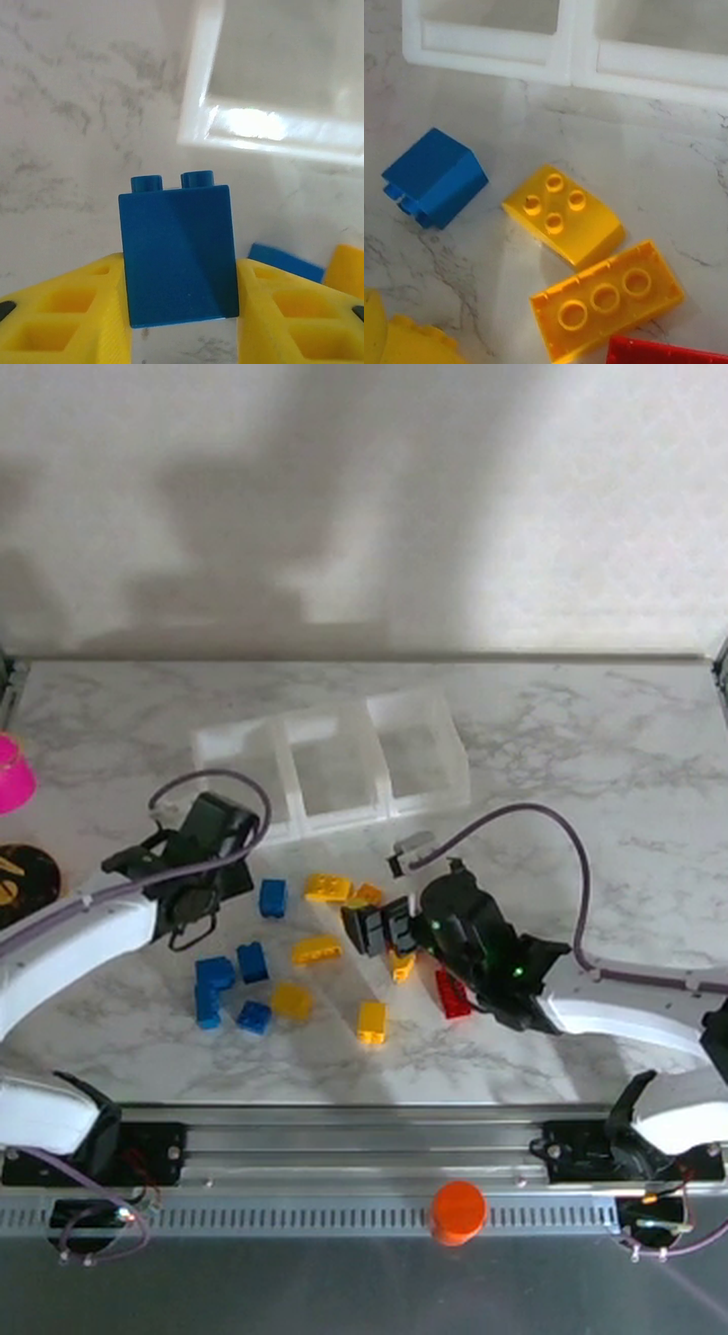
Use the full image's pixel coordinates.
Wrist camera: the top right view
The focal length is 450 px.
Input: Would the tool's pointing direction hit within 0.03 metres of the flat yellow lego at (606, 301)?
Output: No.
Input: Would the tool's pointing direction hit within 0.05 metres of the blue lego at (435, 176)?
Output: No.
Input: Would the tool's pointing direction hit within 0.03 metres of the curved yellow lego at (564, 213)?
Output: No.
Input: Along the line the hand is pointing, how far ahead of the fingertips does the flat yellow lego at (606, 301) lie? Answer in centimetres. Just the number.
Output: 8.3
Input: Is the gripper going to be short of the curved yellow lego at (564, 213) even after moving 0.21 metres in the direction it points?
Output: No.
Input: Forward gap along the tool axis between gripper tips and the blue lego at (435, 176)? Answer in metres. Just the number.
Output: 0.129
